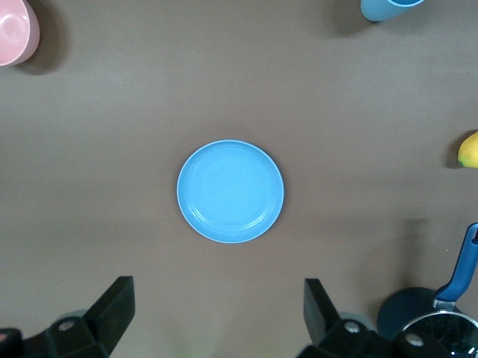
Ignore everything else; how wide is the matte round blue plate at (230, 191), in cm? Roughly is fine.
It's about 20 centimetres across.

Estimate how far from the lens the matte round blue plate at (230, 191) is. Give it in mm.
Around 556 millimetres.

